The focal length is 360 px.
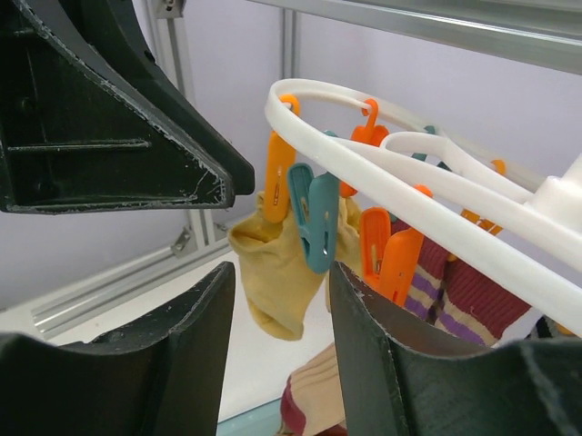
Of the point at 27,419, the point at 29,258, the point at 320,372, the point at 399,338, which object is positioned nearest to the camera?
the point at 27,419

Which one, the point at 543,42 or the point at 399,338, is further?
the point at 543,42

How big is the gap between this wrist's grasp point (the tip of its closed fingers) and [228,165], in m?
0.050

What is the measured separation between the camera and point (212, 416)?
10.1 cm

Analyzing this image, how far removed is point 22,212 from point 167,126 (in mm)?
63

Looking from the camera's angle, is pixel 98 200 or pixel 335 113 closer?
pixel 98 200

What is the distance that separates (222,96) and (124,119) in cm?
61.6

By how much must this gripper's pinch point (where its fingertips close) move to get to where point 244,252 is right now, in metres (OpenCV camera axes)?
(-0.025, -0.001, 0.067)

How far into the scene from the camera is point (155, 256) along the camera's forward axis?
0.669 metres

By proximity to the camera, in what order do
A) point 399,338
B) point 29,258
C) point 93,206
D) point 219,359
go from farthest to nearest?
point 29,258
point 93,206
point 219,359
point 399,338

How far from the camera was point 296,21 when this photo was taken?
69.4cm

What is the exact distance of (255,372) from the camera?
531 mm

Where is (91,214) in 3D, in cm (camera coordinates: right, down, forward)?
(-38.7, -1.2, 68.6)

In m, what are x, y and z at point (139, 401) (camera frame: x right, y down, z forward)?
(-0.024, 0.028, 0.055)

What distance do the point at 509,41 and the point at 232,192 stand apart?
12.8 cm

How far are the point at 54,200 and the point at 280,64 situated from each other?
69.6 cm

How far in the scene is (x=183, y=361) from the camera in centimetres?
7.1

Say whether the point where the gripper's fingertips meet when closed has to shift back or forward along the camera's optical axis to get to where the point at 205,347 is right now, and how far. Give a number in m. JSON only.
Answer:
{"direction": "back", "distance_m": 0.058}

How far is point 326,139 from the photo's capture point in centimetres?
14.2

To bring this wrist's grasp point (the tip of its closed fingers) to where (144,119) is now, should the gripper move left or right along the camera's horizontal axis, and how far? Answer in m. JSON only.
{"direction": "left", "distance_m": 0.048}

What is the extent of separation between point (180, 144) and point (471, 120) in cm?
48.7

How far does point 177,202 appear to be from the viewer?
0.133 meters

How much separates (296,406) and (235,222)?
1.405ft

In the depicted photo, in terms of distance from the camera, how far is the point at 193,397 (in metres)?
0.080

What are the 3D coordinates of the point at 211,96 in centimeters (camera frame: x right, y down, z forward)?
(-15.4, -24.1, 68.7)

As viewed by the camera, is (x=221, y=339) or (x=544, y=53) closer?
(x=221, y=339)

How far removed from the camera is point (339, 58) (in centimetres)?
65.3
